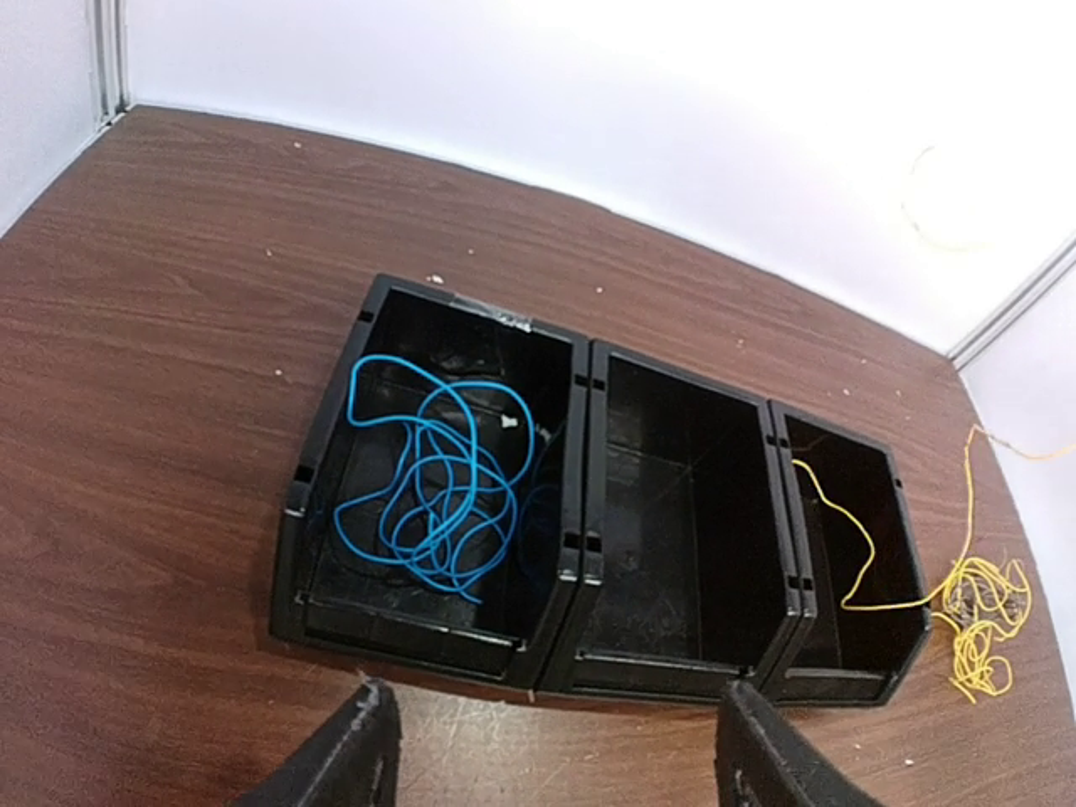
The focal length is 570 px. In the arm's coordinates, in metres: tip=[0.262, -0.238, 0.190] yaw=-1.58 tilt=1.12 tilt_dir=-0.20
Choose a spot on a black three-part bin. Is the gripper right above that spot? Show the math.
Black three-part bin: pixel (681, 567)
Where the gripper would land: (411, 754)
Error right in the picture ≈ 0.153 m
Error up in the picture ≈ 0.119 m
Picture right, in the arm's axes = (cos(yaw), sin(yaw)) = (cos(-1.58), sin(-1.58)) = (-0.009, -1.000)
Picture up, in the arm's axes = (-sin(yaw), cos(yaw)) = (1.000, -0.009)
Move = error right × picture right + error up × picture up = 0.153 × (-0.009, -1.000) + 0.119 × (1.000, -0.009) = (0.118, -0.154) m
New position = tip + move = (0.262, -0.238) + (0.118, -0.154) = (0.380, -0.392) m
Distance to move = √(0.118² + (-0.154)²) = 0.194 m
Lined up (within 0.02 m)? 0.194 ≥ 0.02, so no
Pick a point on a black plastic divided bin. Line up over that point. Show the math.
Black plastic divided bin: pixel (454, 343)
Where the gripper would land: (411, 754)
Error right in the picture ≈ -0.013 m, ignoring height (the point only appears right of the landing spot because of the viewpoint)
Error up in the picture ≈ 0.201 m
Picture right, in the arm's axes = (cos(yaw), sin(yaw)) = (cos(-1.58), sin(-1.58)) = (-0.009, -1.000)
Picture up, in the arm's axes = (-sin(yaw), cos(yaw)) = (1.000, -0.009)
Move = error right × picture right + error up × picture up = -0.013 × (-0.009, -1.000) + 0.201 × (1.000, -0.009) = (0.201, 0.011) m
New position = tip + move = (0.262, -0.238) + (0.201, 0.011) = (0.463, -0.227) m
Distance to move = √(0.201² + 0.011²) = 0.201 m
Lined up before moving (within 0.02 m)? 0.201 ≥ 0.02, so no
